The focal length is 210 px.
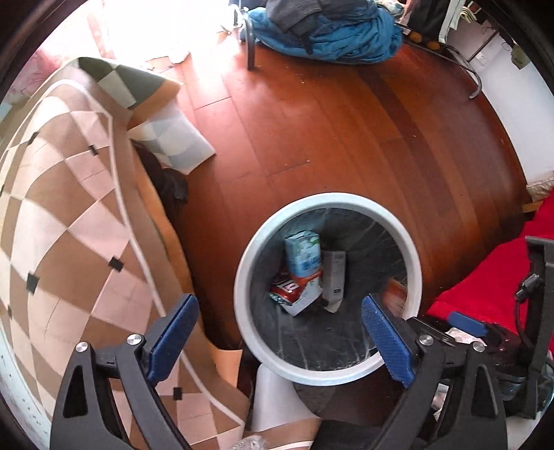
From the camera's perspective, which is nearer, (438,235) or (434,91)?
(438,235)

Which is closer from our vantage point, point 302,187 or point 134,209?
point 134,209

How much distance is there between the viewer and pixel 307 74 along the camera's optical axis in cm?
56.7

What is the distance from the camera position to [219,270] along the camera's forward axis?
0.484 meters

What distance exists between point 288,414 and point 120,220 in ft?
1.107

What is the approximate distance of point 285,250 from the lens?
407mm

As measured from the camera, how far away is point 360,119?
0.560 metres

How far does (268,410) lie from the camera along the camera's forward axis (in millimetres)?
256

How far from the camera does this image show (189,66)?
1.797 feet

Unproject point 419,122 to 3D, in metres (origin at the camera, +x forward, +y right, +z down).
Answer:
(0.585, 0.523, -0.416)

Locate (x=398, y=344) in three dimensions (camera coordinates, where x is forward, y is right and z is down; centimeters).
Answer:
(6.7, 4.8, 4.4)

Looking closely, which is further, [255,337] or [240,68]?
[240,68]

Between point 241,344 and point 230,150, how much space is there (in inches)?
19.39

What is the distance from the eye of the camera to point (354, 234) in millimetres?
327

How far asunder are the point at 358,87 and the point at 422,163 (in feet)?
1.121

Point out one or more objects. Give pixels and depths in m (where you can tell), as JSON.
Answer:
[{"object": "blue-white carton", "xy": [303, 254], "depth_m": 0.381}, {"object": "checkered brown-and-white cloth", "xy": [70, 225]}, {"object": "grey box", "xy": [334, 273], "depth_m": 0.406}, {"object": "floor", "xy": [346, 121], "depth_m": 0.554}, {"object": "round grey bin", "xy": [242, 266], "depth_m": 0.229}, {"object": "red can", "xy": [287, 293], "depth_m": 0.393}]

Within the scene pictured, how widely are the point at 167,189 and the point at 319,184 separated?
1.218 ft

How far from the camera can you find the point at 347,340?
11.83 inches
